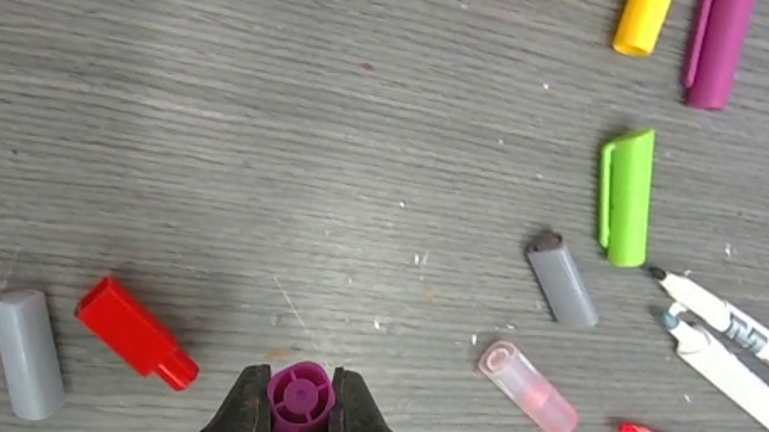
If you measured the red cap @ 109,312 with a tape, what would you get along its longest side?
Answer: 3.4 centimetres end to end.
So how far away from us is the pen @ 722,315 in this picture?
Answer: I'd say 23.1 centimetres.
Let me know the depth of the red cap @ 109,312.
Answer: Estimated at 16.0 centimetres.
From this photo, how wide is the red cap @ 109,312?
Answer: The red cap @ 109,312: about 1.2 centimetres.
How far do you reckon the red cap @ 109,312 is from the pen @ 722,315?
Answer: I get 20.5 centimetres.
